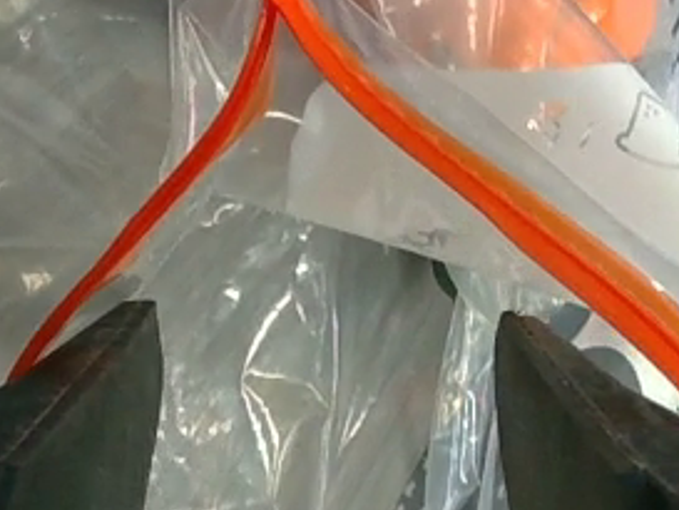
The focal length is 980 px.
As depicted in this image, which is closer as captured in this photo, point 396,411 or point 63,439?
point 63,439

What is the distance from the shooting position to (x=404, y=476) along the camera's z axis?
334 millimetres

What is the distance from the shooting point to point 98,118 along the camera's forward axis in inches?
6.77

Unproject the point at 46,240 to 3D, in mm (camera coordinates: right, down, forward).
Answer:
(-50, -3, 166)

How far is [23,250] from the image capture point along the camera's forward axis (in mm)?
162

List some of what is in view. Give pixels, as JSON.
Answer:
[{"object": "zipper strip", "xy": [364, 113]}]

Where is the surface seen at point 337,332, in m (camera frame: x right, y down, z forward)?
(-0.001, 0.021, 0.271)

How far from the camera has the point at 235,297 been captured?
0.22 m

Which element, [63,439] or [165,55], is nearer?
[63,439]

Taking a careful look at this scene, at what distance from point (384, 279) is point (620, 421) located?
7.61 inches

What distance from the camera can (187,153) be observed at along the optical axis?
0.19 m

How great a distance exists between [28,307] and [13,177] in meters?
0.02

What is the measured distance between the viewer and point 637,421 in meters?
0.10

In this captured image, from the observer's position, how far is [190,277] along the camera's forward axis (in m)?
0.20

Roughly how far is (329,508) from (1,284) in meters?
0.15

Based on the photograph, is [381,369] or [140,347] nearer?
[140,347]

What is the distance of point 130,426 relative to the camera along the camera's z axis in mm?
129

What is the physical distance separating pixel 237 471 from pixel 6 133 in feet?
0.37
